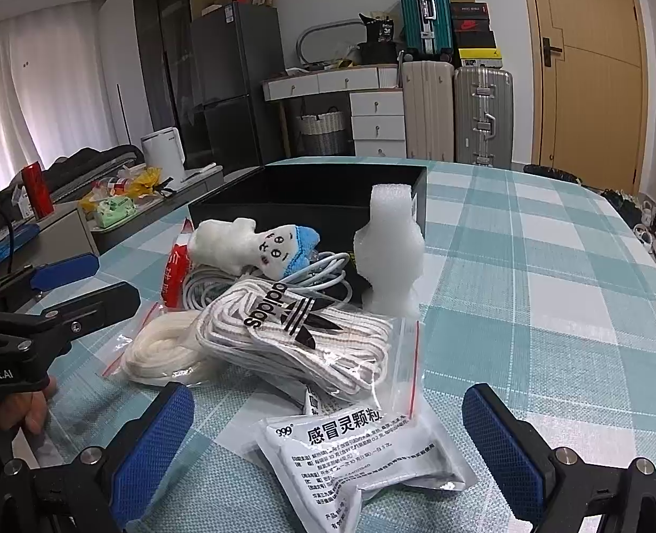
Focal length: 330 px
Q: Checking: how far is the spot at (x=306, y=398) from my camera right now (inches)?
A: roughly 5.9 inches
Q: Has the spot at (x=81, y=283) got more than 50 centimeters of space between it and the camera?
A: no
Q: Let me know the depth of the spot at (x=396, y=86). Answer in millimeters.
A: roughly 1883 millimeters
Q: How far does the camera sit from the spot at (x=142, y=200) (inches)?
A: roughly 39.4 inches
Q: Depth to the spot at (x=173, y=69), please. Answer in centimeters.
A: roughly 246.9 centimeters
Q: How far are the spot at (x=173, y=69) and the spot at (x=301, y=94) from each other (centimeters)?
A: roughly 145.1 centimeters
